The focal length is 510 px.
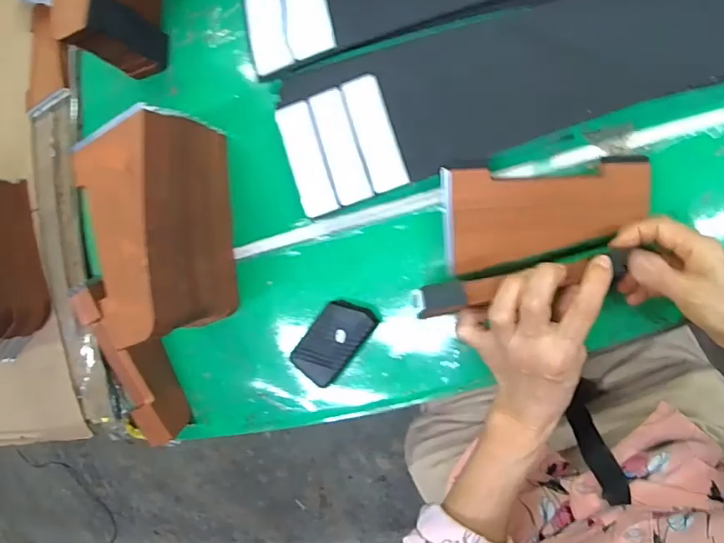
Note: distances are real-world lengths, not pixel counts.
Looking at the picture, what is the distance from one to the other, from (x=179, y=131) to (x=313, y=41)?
0.132 m

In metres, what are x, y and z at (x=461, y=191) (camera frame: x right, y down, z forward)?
(0.070, -0.056, 0.354)

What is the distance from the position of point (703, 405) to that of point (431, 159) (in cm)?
36.3

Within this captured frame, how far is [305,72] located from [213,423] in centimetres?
32.3

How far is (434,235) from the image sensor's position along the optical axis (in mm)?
395

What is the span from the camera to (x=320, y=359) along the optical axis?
15.87 inches

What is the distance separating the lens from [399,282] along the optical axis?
0.401 meters

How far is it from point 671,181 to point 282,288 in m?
0.327

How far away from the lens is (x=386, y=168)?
14.87 inches

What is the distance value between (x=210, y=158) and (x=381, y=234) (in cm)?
15.7

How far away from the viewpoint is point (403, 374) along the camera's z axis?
1.318 feet

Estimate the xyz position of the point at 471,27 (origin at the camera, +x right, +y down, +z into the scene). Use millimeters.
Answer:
(78, -186, 354)

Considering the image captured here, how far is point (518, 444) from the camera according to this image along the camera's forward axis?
0.346m

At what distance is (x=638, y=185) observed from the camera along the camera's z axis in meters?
0.327

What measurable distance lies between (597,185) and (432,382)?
0.647 ft

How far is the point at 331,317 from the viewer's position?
0.397 m

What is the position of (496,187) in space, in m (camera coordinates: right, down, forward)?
(0.094, -0.059, 0.348)

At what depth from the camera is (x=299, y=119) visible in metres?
0.391
